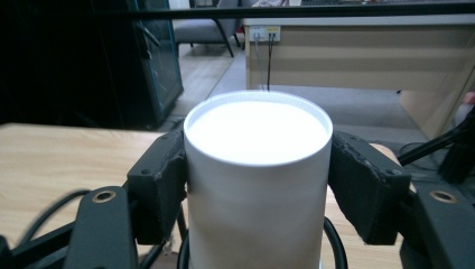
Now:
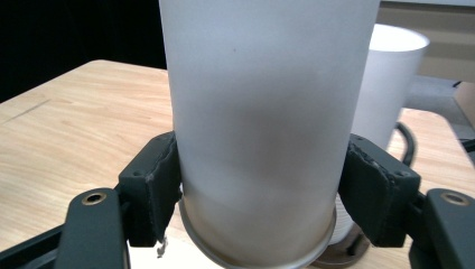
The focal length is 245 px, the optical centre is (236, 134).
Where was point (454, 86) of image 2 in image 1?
[398, 93]
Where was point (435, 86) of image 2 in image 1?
[382, 95]
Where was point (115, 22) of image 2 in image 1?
[51, 70]
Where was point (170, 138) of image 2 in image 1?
on the gripper
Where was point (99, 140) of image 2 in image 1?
out of view
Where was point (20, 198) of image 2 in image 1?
out of view
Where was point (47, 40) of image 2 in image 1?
out of view
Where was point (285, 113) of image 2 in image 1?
out of view
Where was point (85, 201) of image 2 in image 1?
on the gripper
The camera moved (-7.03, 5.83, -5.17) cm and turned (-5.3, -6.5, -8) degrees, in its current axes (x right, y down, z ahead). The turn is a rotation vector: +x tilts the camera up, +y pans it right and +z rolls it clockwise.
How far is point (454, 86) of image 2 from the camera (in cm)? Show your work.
Match in image 1: (398, 93)
Lens distortion: small
With the camera's turn undone = (398, 93) rotated by (5.3, 6.5, 8) degrees = (451, 92)
Shift in y = 92 - 86 = 6 px, too small to triangulate
Depth by eye ~ 191.7 cm
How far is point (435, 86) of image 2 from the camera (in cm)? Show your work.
Match in image 1: (382, 95)
Lens distortion: small
With the camera's turn undone = (382, 95) rotated by (5.3, 6.5, 8) degrees = (432, 92)
Shift in y = 92 - 86 = 6 px, too small to triangulate
Depth by eye ~ 193.6 cm
